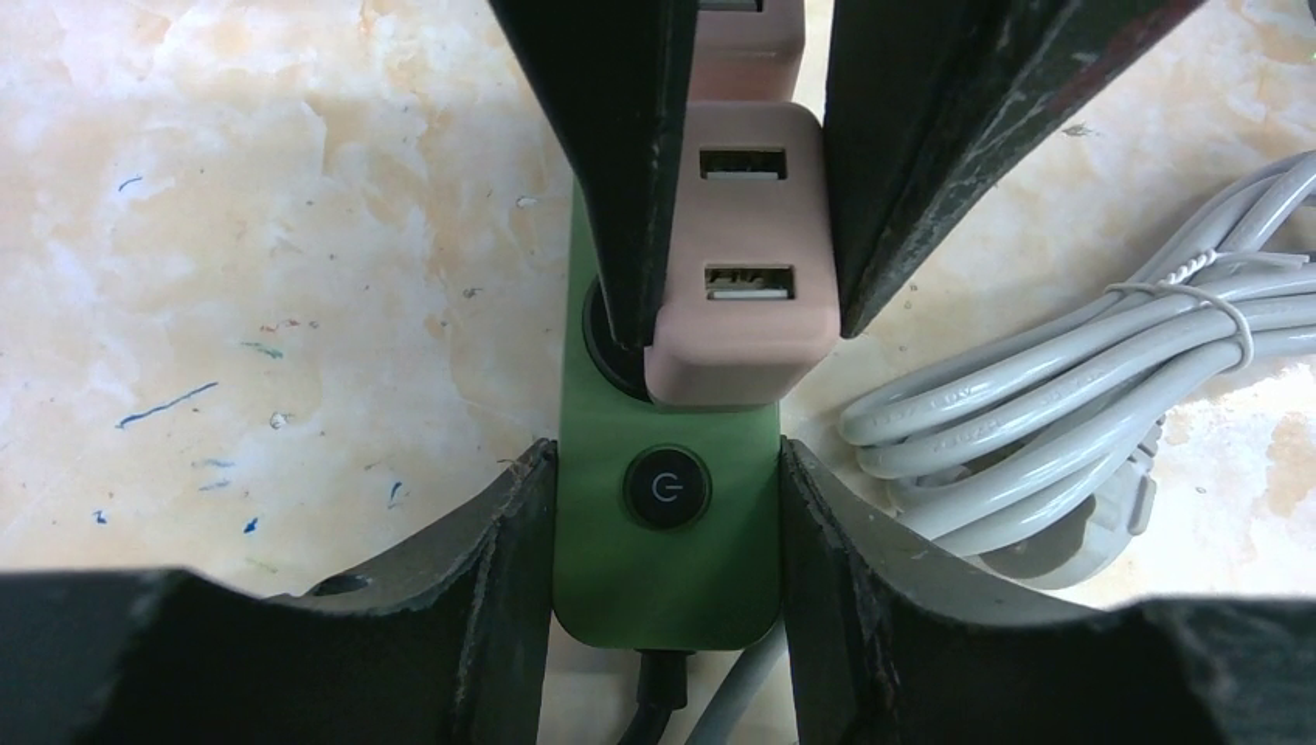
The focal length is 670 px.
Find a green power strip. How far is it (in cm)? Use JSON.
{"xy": [674, 589], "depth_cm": 12.7}
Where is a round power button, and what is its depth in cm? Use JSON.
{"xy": [669, 489], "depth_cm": 13.0}
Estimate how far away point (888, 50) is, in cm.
7.0
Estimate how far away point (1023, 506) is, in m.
0.13
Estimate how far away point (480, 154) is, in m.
0.19
